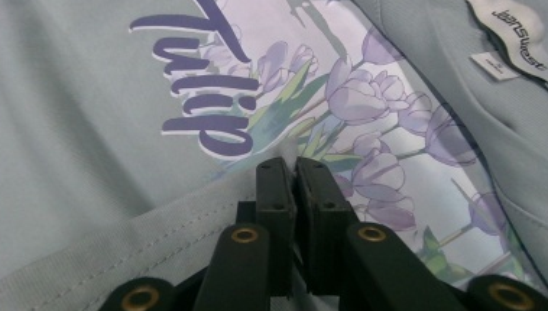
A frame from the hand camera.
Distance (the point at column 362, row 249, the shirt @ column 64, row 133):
9.5 cm
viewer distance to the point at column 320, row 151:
12.1 cm
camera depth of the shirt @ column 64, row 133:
9.8 cm
